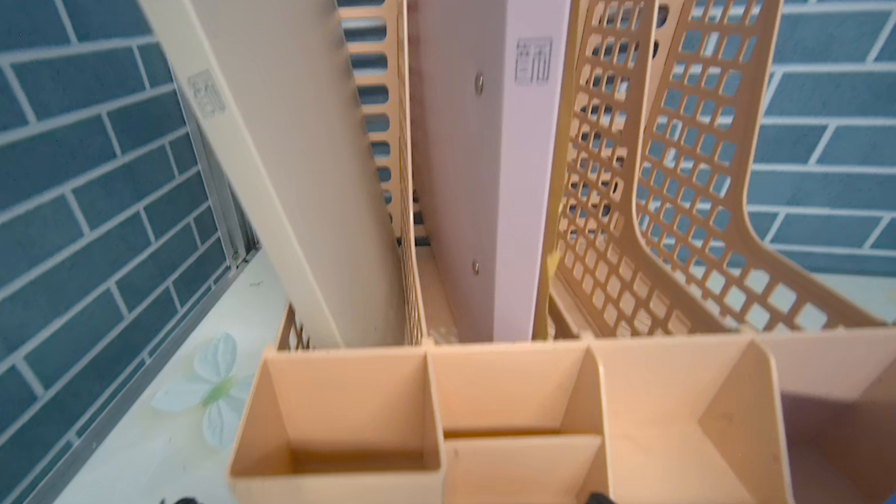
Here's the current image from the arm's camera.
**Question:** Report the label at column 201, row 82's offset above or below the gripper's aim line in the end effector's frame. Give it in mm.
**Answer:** 85 mm up

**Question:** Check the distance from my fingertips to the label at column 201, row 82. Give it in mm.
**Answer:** 139 mm

